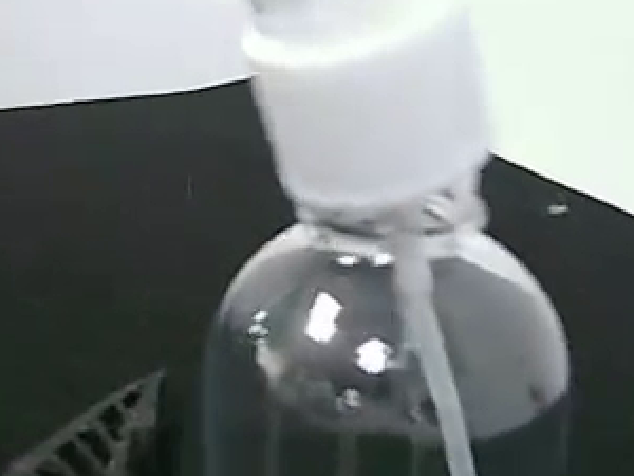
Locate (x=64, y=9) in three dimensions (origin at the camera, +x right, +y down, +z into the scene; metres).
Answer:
(-0.204, -0.185, 0.765)

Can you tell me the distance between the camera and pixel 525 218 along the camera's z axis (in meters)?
0.367

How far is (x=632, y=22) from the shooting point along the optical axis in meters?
0.396

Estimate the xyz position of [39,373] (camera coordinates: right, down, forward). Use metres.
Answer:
(-0.070, 0.034, 0.238)

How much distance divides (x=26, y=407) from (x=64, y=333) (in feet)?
0.105

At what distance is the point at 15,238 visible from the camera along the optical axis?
0.294 m

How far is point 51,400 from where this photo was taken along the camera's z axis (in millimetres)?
230

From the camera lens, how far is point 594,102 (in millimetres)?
419

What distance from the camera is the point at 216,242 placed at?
312 mm

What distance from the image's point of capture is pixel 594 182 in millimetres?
426

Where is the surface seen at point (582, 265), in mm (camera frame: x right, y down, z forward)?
(92, 10, 338)

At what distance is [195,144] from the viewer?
374 mm

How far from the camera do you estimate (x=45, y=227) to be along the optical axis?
303mm
